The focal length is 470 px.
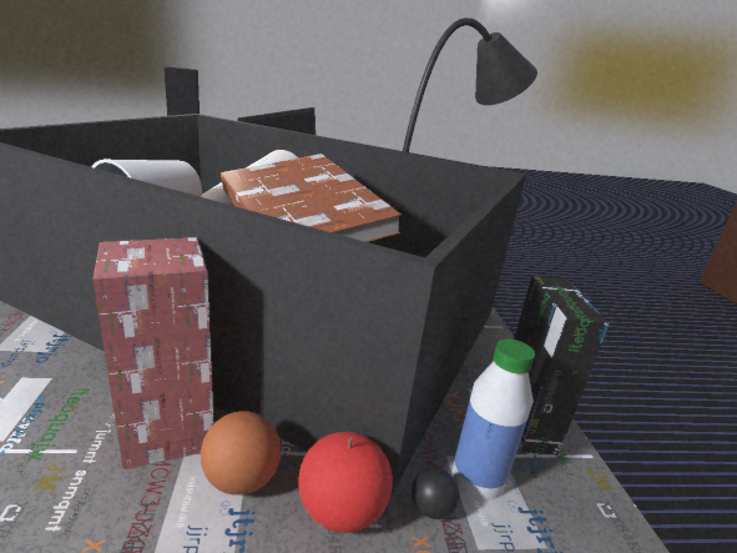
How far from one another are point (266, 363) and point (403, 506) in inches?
6.81

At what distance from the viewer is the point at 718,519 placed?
1.204 m

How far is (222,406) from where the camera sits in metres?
0.482

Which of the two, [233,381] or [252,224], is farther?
[233,381]

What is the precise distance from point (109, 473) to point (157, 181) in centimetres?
29.3

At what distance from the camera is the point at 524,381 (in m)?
0.382

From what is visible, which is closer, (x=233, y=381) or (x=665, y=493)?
(x=233, y=381)

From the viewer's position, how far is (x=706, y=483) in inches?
51.56

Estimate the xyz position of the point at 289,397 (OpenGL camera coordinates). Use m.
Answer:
(-0.074, -0.112, -0.433)

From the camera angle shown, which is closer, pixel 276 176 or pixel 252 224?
pixel 252 224

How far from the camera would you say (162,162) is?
0.530 meters

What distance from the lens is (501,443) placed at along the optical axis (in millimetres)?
395

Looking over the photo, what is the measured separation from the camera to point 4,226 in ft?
1.810

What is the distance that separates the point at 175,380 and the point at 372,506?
0.617 ft

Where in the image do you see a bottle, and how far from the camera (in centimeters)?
(494, 422), 38.8 centimeters

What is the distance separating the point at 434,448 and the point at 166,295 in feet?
0.970

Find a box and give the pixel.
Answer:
(156,346)

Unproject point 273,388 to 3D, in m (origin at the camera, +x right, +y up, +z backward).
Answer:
(-0.090, -0.106, -0.438)

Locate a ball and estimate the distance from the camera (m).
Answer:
[435,493], 0.381 m

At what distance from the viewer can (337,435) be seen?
38.3cm
